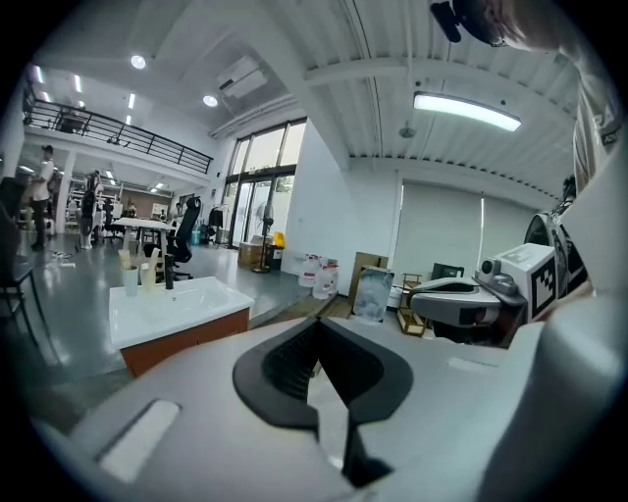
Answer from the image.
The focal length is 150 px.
Of pixel [295, 137] and pixel [306, 287], the camera is closer to pixel [306, 287].
Of pixel [235, 260] and pixel [244, 124], the one farther from the camera is pixel [244, 124].
Pixel [235, 260] and pixel [193, 252] are 3.9 feet apart.
From the camera, pixel [193, 252] is more distant than pixel [374, 126] by 4.5 feet.
The distance from the camera to pixel [333, 279] is 8.1 feet.
